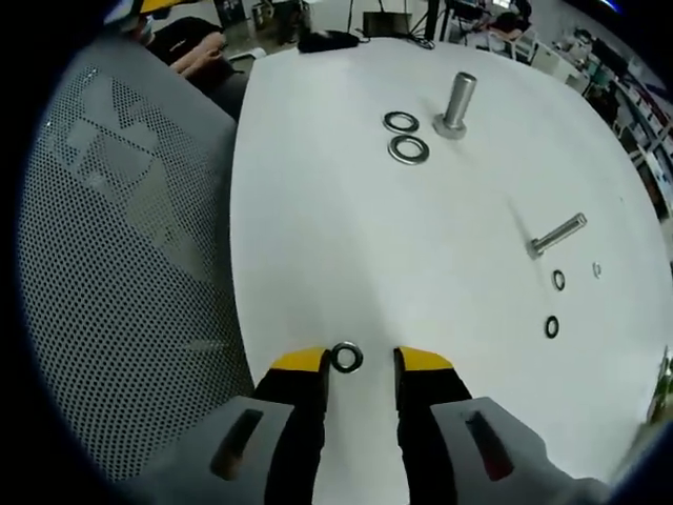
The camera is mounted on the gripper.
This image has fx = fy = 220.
nearer item, the surface at (404, 273) vs the surface at (404, 161) = surface at (404, 273)
estimated depth of the surface at (255, 345) (cm) = 12.7
distance the surface at (404, 161) to the surface at (345, 355) (cm) = 15.1
